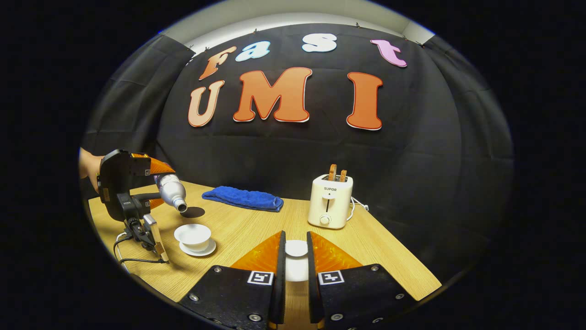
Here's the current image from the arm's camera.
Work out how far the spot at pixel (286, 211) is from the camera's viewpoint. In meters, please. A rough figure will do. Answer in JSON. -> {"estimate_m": 0.54}
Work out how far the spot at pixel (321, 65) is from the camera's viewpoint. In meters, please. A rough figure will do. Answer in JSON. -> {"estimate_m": 0.49}
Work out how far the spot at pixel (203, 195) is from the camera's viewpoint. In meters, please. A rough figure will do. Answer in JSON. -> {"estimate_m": 0.56}
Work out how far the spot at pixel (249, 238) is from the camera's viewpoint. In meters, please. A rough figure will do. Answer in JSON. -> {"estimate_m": 0.33}
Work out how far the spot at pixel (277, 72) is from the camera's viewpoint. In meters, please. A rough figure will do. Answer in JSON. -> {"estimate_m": 0.54}
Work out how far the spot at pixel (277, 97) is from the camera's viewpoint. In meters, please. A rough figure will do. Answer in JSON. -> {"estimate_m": 0.56}
